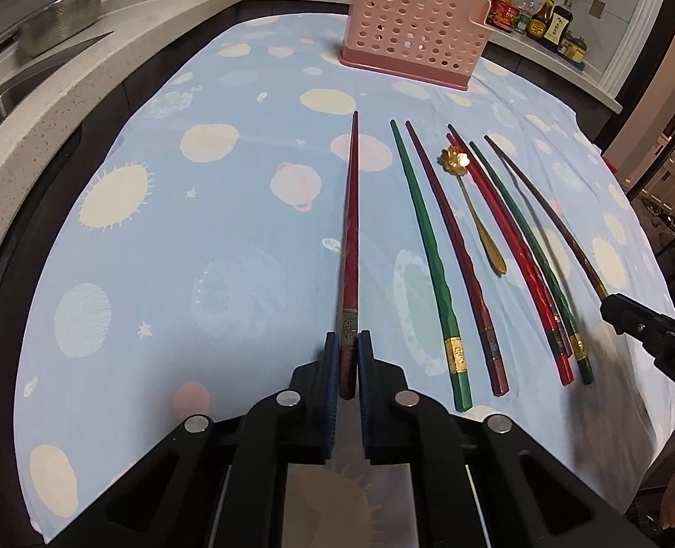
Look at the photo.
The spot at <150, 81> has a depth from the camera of 11.3 inches.
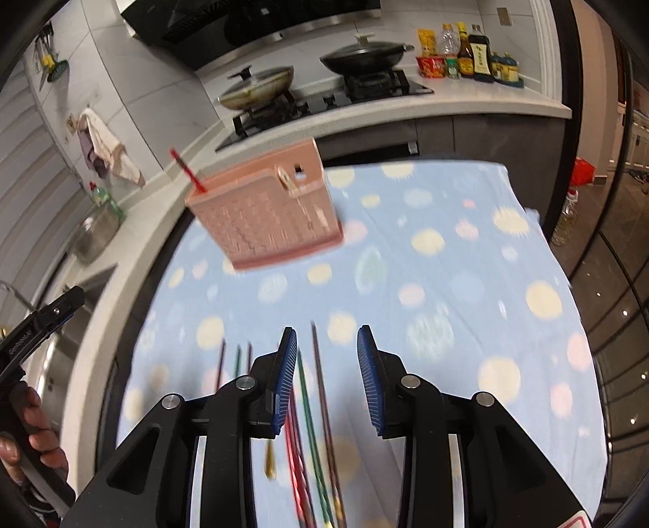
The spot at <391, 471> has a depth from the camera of 6.7 inches.
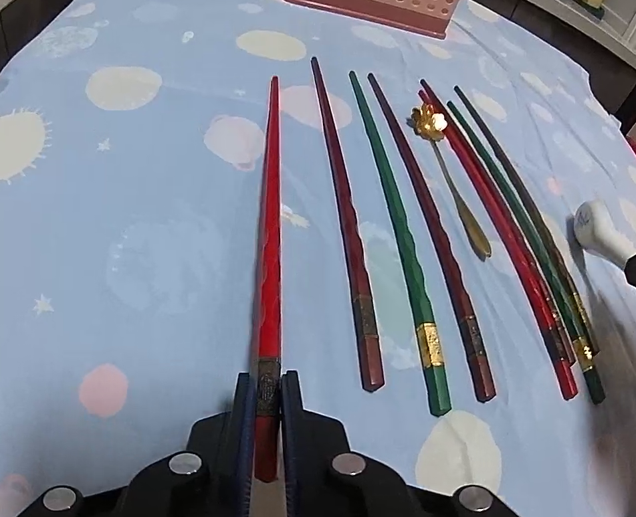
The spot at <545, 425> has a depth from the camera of 6.6 inches.
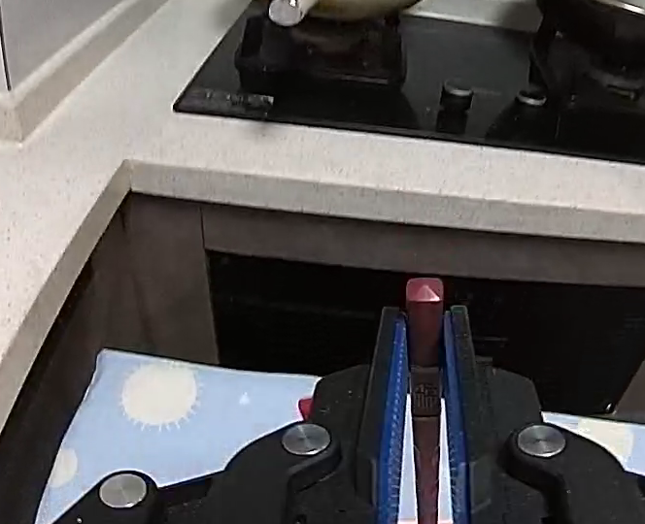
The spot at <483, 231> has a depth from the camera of 24.4 inches.
